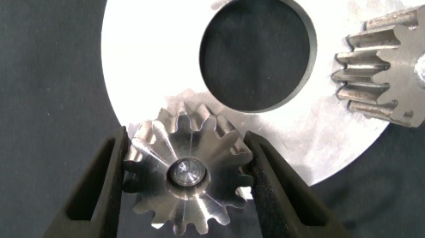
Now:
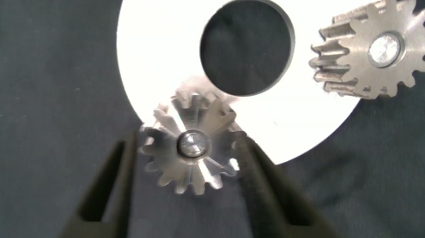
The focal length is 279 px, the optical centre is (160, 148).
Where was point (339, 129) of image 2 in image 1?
[361, 155]
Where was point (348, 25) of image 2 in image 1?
[390, 32]
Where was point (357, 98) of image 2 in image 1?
[387, 122]
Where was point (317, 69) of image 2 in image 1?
[340, 85]
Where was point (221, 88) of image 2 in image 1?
[225, 102]
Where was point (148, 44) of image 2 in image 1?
[136, 45]
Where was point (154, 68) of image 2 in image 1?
[144, 75]
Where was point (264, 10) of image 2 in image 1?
[280, 8]
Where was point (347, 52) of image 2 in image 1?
[386, 67]
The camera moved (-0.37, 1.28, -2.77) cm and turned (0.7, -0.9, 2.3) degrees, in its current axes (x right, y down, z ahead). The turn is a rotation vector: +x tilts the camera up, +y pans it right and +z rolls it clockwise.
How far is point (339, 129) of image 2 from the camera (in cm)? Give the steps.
Same point in image 1: (361, 155)
Lens distortion: small
Corrected for the turn = (361, 155) rotated by (-0.7, 0.9, -2.3) degrees = (368, 150)
Disparity in x = 368 − 339 = 29 px
Pixels from centre = 368 − 160 = 208 px
Depth = (focal length × move right − pixels from centre × move ahead) ÷ disparity = (279 × (-0.37) − 208 × (-2.77)) ÷ 29 = (-103.23 − (-576.16)) ÷ 29 = 472.93 ÷ 29 = 16.3 cm
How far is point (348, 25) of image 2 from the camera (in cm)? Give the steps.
Same point in image 1: (390, 32)
Lens distortion: small
Corrected for the turn = (390, 32) rotated by (-0.7, 0.9, -2.3) degrees = (391, 25)
Disparity in x = 391 − 348 = 43 px
Pixels from centre = 391 − 160 = 231 px
Depth = (focal length × move right − pixels from centre × move ahead) ÷ disparity = (279 × (-0.37) − 231 × (-2.77)) ÷ 43 = (-103.23 − (-639.87)) ÷ 43 = 536.64 ÷ 43 = 12.5 cm
